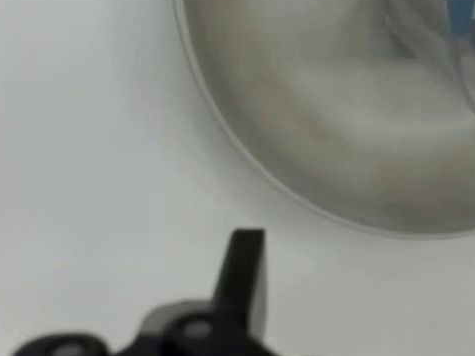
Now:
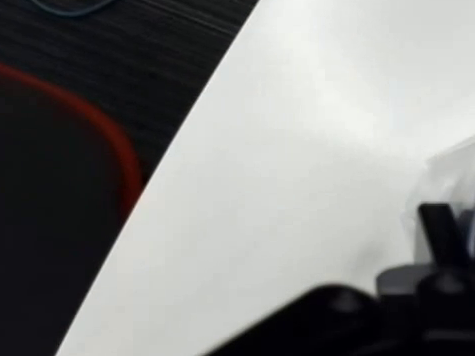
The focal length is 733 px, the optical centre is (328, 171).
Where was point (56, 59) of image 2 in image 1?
out of view
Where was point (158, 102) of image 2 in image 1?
out of view
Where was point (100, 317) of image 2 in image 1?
out of view
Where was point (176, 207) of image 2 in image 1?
out of view
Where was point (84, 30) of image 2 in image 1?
out of view
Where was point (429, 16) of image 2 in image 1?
out of view
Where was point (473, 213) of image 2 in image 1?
on the gripper
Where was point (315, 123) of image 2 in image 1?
out of view
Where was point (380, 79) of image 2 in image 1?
out of view
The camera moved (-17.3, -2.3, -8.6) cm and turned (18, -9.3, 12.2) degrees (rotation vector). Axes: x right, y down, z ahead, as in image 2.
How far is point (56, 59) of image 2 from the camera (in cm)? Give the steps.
Same point in image 1: out of view, so can't triangulate
Depth ≈ 114.3 cm
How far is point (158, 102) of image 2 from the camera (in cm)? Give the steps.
Same point in image 1: out of view, so can't triangulate
Depth ≈ 115.2 cm
